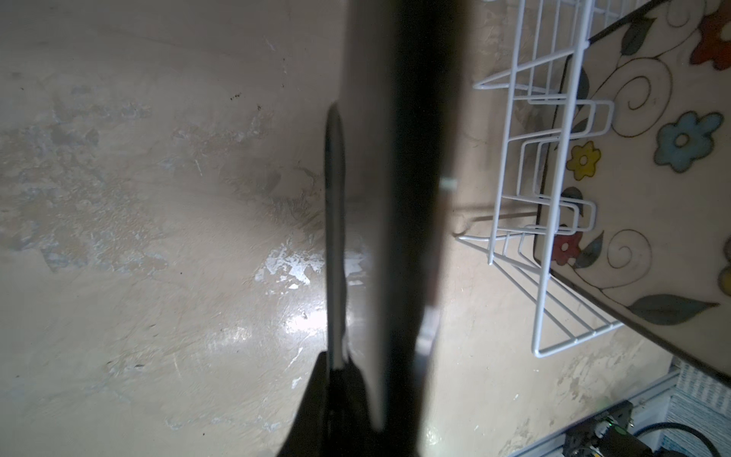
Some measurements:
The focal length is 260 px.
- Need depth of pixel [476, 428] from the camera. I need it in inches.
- 14.9 in
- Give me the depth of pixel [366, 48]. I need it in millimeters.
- 222 mm
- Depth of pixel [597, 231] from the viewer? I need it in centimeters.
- 22.8 cm
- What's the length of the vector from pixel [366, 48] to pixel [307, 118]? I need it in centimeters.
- 7.8 cm
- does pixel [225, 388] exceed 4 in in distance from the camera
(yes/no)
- yes
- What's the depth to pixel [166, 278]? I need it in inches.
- 8.0 in
